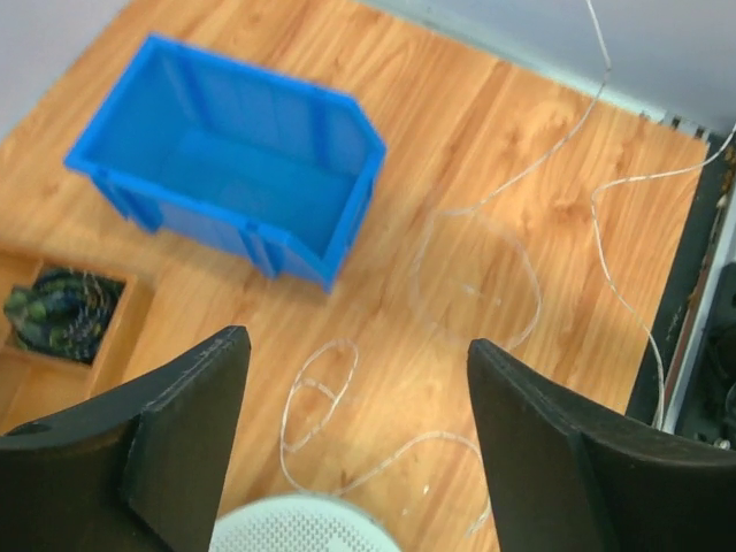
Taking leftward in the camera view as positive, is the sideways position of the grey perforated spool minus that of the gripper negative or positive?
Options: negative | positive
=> positive
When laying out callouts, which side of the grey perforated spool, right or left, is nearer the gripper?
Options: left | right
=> right
